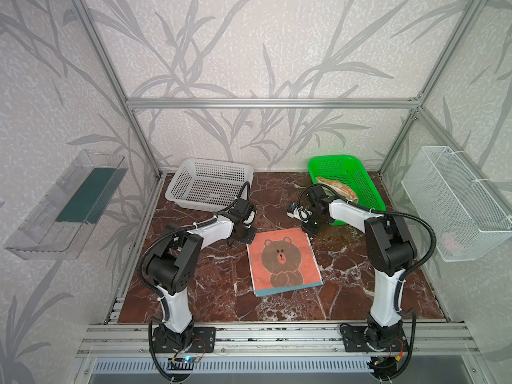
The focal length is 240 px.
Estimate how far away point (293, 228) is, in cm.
102.0
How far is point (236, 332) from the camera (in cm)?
78.1
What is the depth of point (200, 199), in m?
1.120
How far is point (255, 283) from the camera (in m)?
0.859
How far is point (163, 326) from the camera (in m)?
0.646
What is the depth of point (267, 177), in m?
1.221
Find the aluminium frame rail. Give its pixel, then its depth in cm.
(131, 103), 95.9 cm
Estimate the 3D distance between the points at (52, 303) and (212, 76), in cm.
88.8
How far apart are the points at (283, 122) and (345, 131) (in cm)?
30.1
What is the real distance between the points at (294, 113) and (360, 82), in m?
0.279
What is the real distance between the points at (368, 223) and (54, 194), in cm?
83.9
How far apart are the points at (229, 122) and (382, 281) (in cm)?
84.5
